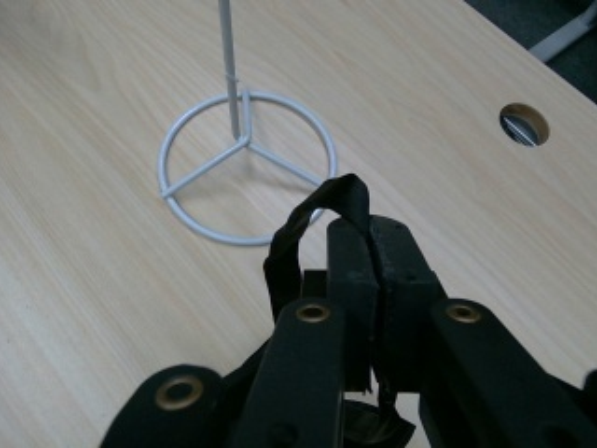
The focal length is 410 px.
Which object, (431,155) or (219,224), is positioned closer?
(219,224)

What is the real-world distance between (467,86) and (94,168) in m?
0.333

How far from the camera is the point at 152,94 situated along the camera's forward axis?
34.4 cm

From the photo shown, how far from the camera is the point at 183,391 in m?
0.062

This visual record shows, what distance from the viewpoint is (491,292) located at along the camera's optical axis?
0.965ft

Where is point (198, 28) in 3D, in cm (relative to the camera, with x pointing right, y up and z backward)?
(-9.1, 17.9, -37.7)

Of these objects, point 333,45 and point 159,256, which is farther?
point 333,45

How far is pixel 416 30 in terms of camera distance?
1.323 ft

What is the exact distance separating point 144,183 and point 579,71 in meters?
1.629

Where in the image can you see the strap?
(282, 267)

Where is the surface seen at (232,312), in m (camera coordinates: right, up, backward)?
(-0.044, -0.060, -0.276)

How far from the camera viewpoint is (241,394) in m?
0.068

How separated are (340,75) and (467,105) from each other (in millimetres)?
122

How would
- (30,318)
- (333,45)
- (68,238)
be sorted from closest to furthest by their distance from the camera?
(30,318) → (68,238) → (333,45)

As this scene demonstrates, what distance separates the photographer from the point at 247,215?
1.004 feet

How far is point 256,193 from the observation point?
314mm

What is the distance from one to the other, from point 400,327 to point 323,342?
21 millimetres

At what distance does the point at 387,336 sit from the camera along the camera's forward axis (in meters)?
0.080
